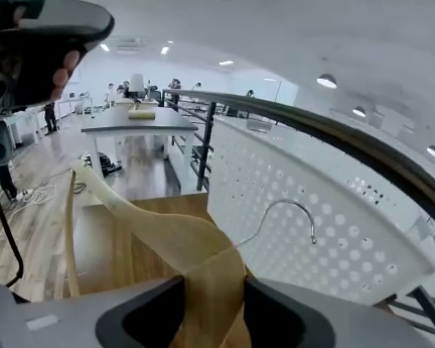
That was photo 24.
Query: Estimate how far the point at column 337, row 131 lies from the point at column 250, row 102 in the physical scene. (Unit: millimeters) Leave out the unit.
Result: 473
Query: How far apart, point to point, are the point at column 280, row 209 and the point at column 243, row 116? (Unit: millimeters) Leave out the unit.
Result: 5284
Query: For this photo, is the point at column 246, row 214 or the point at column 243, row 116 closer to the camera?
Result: point at column 246, row 214
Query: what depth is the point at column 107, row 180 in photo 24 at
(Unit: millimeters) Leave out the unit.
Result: 1614
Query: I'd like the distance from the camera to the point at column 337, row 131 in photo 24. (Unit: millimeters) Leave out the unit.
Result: 404
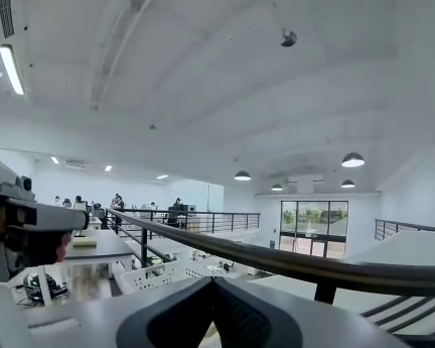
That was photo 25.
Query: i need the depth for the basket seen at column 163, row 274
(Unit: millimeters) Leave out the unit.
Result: 456
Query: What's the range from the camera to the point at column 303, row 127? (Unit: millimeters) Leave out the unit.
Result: 3934
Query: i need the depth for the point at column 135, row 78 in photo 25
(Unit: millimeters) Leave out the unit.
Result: 2678
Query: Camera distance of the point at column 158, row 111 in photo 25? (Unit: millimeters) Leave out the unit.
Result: 3815
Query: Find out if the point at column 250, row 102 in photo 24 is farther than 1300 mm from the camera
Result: no
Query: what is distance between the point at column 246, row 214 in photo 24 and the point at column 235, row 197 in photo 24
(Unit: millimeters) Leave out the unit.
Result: 35
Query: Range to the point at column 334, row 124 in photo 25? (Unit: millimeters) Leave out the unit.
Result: 3457
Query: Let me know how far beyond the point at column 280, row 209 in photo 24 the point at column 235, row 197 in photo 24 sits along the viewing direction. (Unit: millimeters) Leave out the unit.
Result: 82
